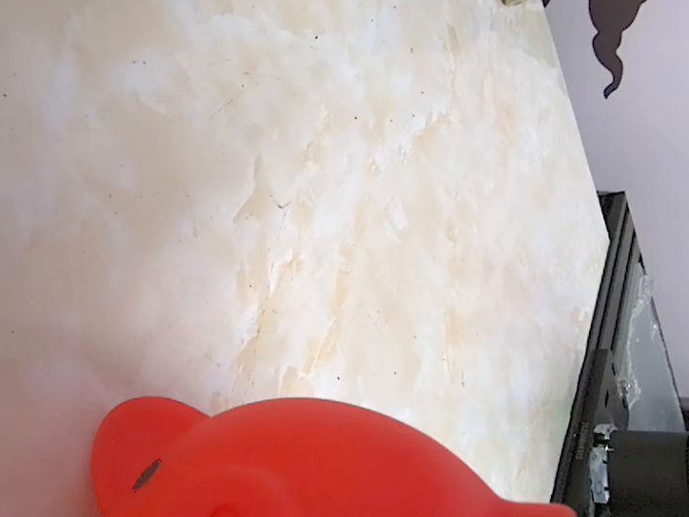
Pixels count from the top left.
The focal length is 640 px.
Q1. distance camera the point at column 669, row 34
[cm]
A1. The depth of the point at column 669, row 34 is 62.0cm.

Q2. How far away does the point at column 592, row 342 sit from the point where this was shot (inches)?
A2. From the lens, the point at column 592, row 342 is about 21.7in away.

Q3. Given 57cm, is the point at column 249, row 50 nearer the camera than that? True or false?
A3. true

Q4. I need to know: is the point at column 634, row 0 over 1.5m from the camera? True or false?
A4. false

